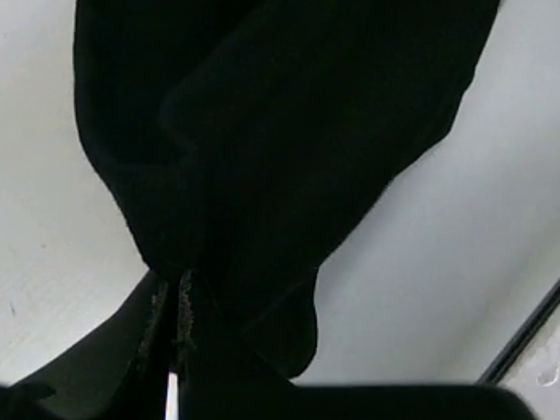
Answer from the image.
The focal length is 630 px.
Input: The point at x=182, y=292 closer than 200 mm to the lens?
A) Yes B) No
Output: A
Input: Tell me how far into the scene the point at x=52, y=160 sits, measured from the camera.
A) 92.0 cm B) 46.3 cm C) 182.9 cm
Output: B
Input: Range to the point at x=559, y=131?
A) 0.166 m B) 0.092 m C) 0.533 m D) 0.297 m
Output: C
